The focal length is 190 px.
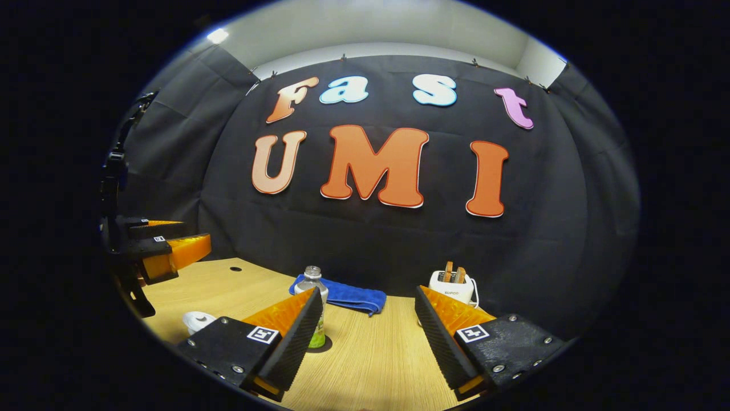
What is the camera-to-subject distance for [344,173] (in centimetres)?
62.6

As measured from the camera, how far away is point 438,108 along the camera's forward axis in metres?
0.582

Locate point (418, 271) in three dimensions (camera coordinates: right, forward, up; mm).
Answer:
(174, 565, -231)

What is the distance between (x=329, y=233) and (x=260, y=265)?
39.8 cm

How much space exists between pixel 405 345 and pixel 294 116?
1038 mm

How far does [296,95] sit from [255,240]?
86.4 centimetres

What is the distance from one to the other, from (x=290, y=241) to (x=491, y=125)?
95.4 centimetres

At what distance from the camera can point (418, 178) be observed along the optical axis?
22.53 inches

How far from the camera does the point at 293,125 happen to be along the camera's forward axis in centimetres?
71.1

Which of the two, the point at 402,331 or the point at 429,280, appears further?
the point at 429,280

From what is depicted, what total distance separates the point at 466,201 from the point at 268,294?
71.6 centimetres

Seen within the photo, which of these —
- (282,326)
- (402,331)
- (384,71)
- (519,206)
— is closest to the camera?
(282,326)

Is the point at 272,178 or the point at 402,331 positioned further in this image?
the point at 272,178

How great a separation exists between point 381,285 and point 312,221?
35.6cm

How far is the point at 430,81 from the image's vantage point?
60.7 centimetres

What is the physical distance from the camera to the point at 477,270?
0.513 m

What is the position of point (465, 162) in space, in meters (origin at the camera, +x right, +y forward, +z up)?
(0.337, 0.542, 0.183)

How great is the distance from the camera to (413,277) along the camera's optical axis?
22.37 inches

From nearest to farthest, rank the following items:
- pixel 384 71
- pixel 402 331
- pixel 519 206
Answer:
pixel 402 331
pixel 519 206
pixel 384 71

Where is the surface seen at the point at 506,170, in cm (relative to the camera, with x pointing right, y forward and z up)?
(50.1, 50.2, 16.2)

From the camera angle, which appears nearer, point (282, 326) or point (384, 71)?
point (282, 326)

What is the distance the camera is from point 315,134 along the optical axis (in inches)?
26.65

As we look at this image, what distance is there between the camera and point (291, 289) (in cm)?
53.6
